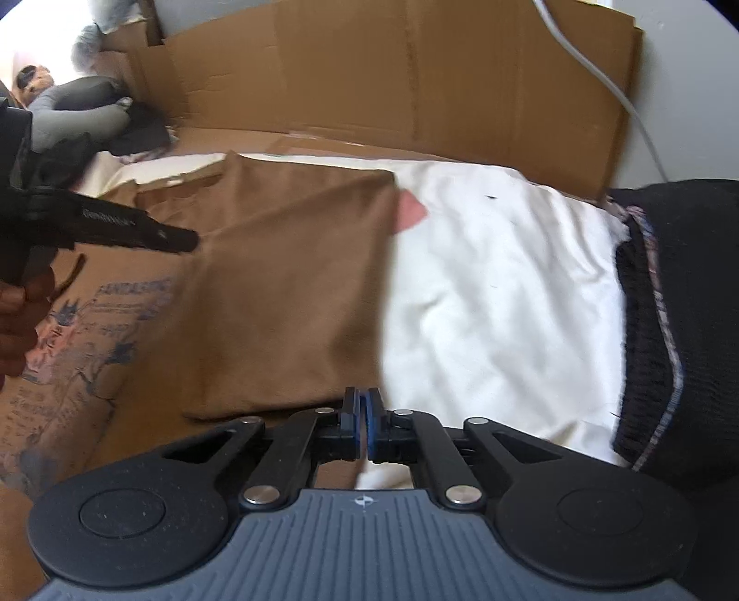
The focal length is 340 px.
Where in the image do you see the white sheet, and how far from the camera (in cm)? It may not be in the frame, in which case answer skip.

(499, 296), 22.6cm

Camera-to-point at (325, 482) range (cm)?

16.8

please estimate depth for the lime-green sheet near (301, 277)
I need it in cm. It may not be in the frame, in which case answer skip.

skip

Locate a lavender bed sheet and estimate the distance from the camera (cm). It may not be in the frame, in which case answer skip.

skip

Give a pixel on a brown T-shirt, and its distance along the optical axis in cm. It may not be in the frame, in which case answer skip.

(287, 296), 23.8cm

